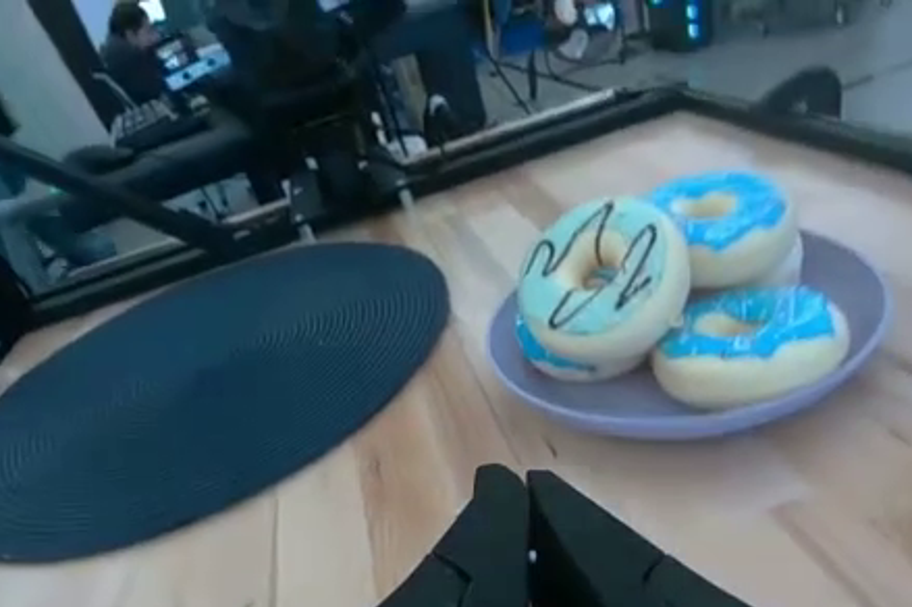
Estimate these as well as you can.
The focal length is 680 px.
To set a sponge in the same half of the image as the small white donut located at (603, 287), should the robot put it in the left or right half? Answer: Right.
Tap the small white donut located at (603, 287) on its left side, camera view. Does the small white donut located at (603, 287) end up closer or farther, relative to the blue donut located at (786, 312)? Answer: Closer.
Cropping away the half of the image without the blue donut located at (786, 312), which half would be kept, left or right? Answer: Right.
